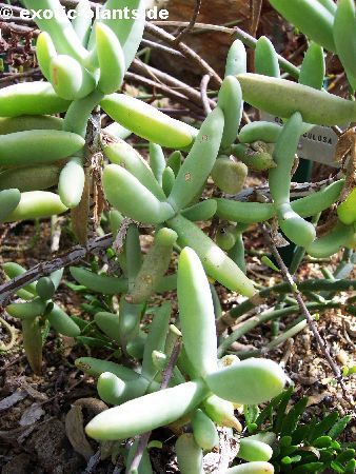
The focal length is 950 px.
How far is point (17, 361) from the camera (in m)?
1.007
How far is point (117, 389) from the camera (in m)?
0.727
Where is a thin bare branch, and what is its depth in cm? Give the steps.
Pixel: (307, 312)
Opposite edges: (262, 225), (351, 400)
Size in pixels = √((351 - 262)² + (400 - 225)²) = 196 px
Physical size ≈ 15.0 cm
Distance from the camera = focal length · physical size / size in pixels = 950 · 15.0 / 196 = 72.7 cm
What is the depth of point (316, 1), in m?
0.680
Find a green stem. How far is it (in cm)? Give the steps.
Pixel: (81, 113)
Opposite edges: (68, 131), (97, 91)
Size in pixels = √((97 - 68)² + (131 - 91)²) = 49 px
Physical size ≈ 3.7 cm
Distance from the camera = focal length · physical size / size in pixels = 950 · 3.7 / 49 = 71.7 cm
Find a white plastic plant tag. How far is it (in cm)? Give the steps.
Pixel: (314, 142)
Opposite edges: (261, 113), (338, 163)
Size in pixels = √((338 - 261)² + (163 - 113)²) = 92 px
Physical size ≈ 9.4 cm
Distance from the camera = focal length · physical size / size in pixels = 950 · 9.4 / 92 = 97.1 cm
